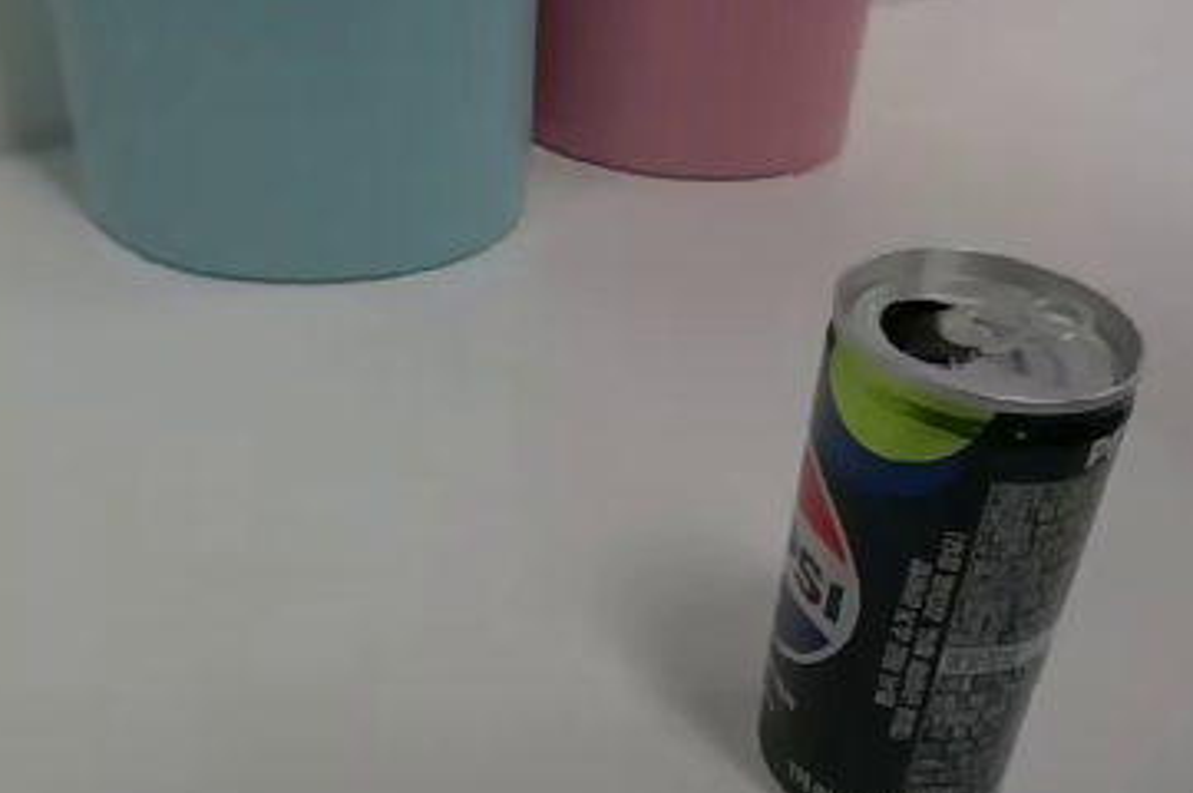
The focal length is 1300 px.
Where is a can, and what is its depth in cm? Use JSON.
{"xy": [956, 454], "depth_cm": 20.0}
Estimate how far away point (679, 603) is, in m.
0.305
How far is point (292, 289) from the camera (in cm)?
41.1
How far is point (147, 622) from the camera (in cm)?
28.4
